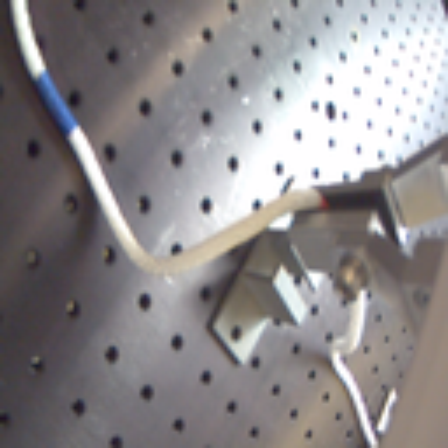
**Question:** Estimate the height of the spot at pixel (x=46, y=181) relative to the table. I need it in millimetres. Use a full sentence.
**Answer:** Measured up from the table, the spot at pixel (x=46, y=181) is at 0 millimeters.

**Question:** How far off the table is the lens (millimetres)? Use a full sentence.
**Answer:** The lens's height over the table is 158 millimeters.

